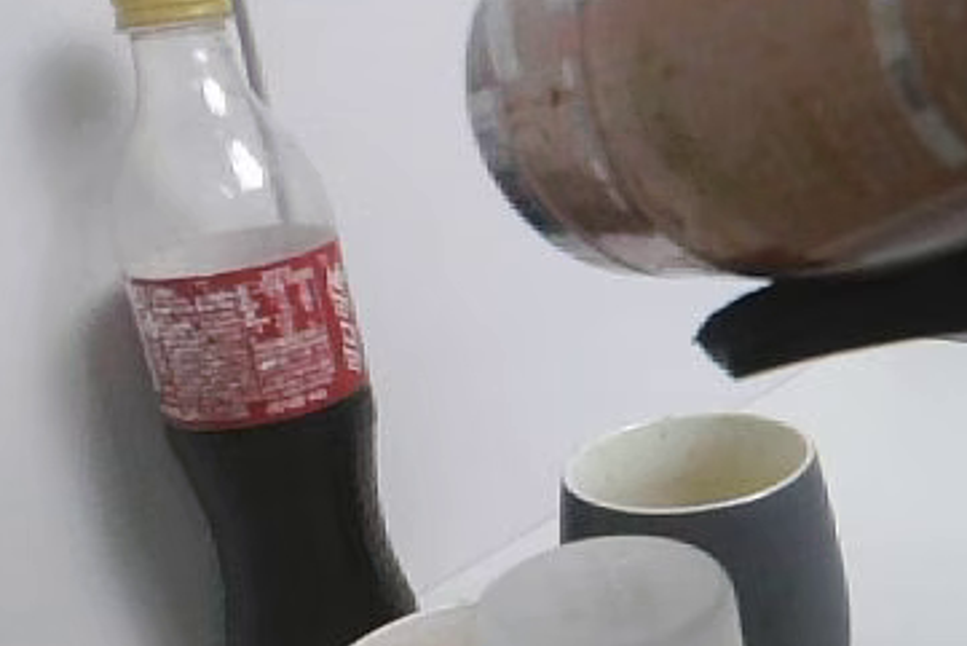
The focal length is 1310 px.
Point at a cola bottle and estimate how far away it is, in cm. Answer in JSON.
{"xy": [255, 347], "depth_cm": 37.1}
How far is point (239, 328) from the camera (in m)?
0.367
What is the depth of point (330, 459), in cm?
39.5
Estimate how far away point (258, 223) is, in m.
0.372
